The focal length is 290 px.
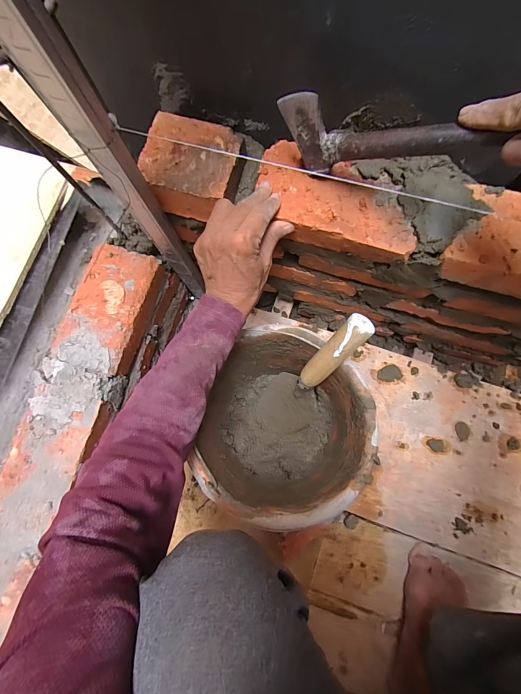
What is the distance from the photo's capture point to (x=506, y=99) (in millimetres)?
194

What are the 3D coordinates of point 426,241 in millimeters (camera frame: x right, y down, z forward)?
(179, -114, 316)

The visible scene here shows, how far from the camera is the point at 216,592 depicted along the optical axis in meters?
0.179

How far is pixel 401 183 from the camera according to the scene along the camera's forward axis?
12.61 inches

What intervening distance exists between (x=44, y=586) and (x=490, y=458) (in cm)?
64.1

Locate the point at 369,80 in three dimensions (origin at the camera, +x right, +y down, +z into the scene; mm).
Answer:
(102, -248, 272)

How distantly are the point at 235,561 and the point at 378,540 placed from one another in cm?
42.1

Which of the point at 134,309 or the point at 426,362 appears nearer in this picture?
the point at 134,309

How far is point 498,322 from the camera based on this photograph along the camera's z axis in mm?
423

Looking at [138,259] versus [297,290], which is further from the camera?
[297,290]

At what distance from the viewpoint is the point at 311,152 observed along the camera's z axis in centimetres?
30.1

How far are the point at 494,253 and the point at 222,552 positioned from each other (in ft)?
1.240

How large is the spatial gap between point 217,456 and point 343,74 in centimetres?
44.9

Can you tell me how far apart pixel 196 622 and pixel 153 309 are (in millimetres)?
419

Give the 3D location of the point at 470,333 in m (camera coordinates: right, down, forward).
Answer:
(0.349, -0.022, 0.485)

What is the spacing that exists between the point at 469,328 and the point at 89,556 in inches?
21.43

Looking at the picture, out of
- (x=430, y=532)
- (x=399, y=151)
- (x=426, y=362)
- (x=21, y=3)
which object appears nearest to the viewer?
(x=21, y=3)

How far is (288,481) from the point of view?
1.421ft

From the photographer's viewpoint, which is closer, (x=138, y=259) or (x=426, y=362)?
(x=138, y=259)

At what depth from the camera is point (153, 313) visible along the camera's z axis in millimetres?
498

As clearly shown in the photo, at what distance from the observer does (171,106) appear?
0.357 m

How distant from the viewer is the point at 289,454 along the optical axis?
471 millimetres

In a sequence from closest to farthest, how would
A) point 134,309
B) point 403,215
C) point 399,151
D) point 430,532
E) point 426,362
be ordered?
point 399,151, point 403,215, point 134,309, point 430,532, point 426,362
